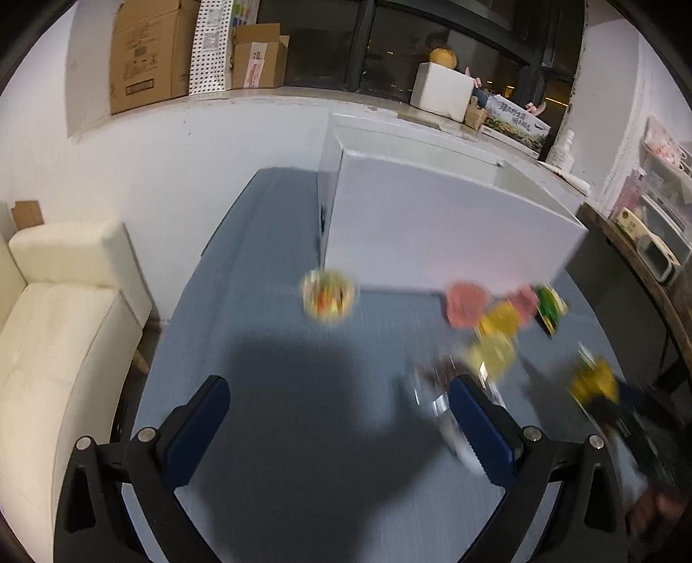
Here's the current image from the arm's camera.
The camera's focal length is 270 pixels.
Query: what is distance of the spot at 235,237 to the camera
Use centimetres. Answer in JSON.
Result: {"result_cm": 26.4}
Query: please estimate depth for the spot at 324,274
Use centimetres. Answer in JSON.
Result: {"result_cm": 19.5}
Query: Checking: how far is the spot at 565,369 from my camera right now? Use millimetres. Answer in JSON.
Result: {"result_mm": 211}
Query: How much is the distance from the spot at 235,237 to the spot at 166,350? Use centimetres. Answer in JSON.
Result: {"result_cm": 14.5}
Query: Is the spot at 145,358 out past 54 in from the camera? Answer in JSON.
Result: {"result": false}
